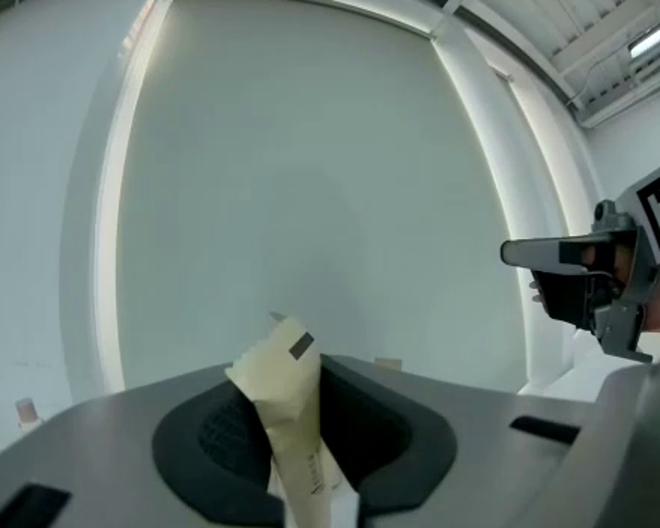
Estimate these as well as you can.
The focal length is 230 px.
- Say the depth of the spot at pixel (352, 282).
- 63.8 centimeters
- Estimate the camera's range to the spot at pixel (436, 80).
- 98.6 centimeters
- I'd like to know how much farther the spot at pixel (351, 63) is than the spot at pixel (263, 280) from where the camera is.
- 22.5 centimeters
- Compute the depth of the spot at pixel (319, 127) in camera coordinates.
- 67.2 centimeters
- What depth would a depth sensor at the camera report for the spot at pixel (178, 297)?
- 47.6 centimeters
